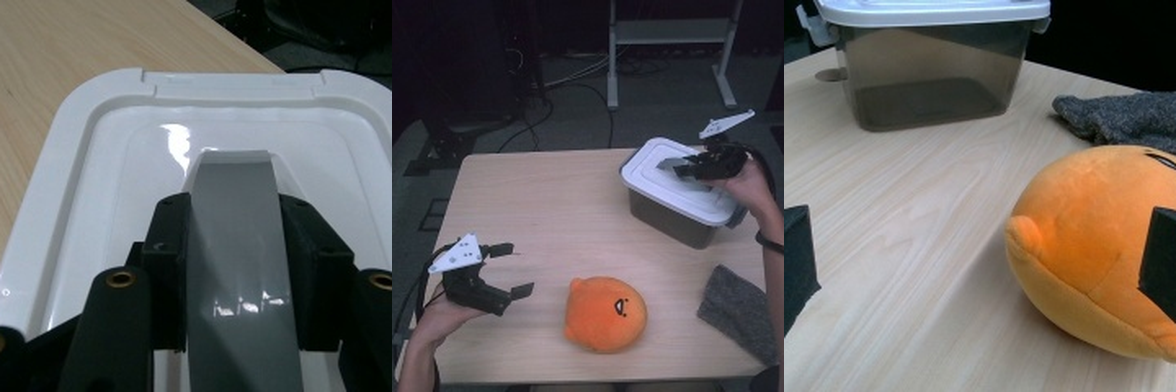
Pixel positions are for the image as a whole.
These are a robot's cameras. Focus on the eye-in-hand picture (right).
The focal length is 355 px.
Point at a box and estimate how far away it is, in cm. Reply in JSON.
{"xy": [933, 84], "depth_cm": 38.5}
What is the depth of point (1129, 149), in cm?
22.4
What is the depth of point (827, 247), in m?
0.275
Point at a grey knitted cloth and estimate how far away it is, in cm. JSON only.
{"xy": [1144, 120], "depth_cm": 40.1}
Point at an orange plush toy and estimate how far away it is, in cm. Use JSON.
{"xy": [1113, 237], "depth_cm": 17.6}
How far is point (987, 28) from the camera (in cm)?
36.0
